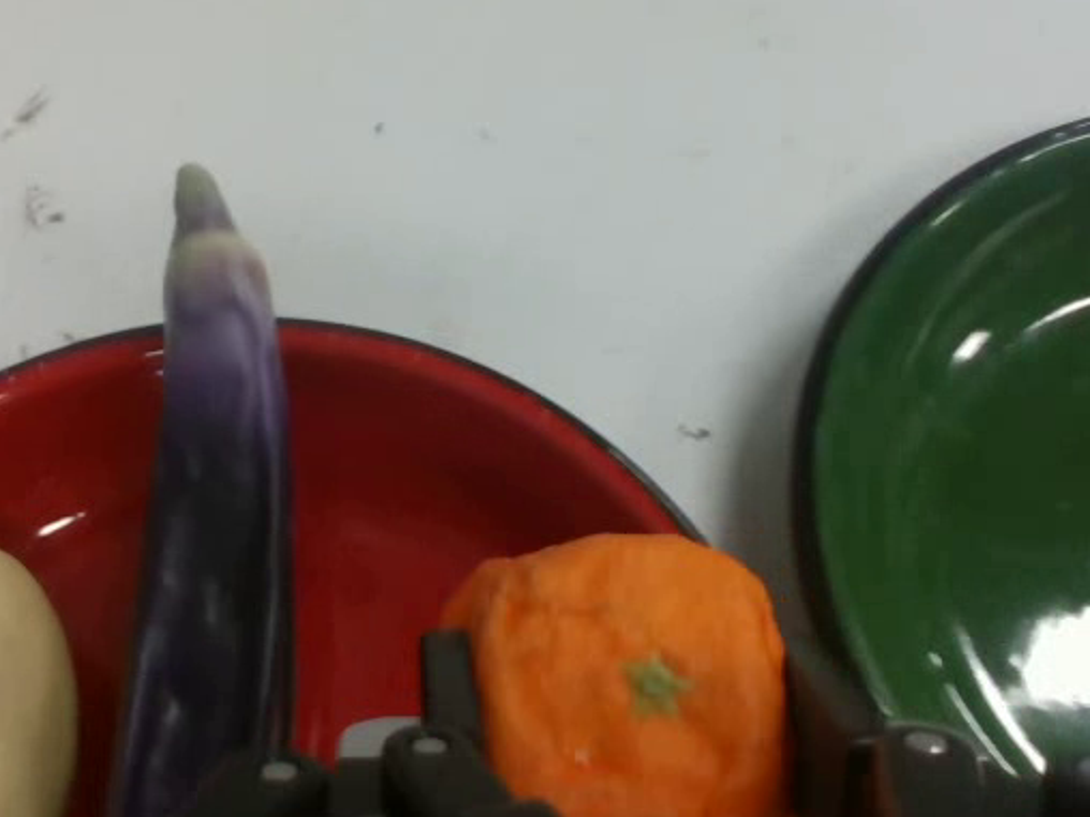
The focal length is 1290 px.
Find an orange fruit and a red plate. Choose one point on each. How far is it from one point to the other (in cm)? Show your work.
Orange fruit: at (629, 700), depth: about 16.1 cm
Red plate: at (425, 447), depth: about 30.0 cm
Offset across the image: about 4.0 cm
Depth offset = 30.0 - 16.1 = 13.9 cm
Total distance = sqrt(offset across the image^2 + depth offset^2) = sqrt(4.0^2 + 13.9^2) = 14.5 cm
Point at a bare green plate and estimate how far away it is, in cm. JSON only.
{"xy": [960, 487], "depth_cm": 30.2}
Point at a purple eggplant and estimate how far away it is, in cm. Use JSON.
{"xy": [222, 487], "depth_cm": 26.2}
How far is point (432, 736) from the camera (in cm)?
13.9
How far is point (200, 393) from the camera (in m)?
0.267
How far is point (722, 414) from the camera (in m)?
0.319
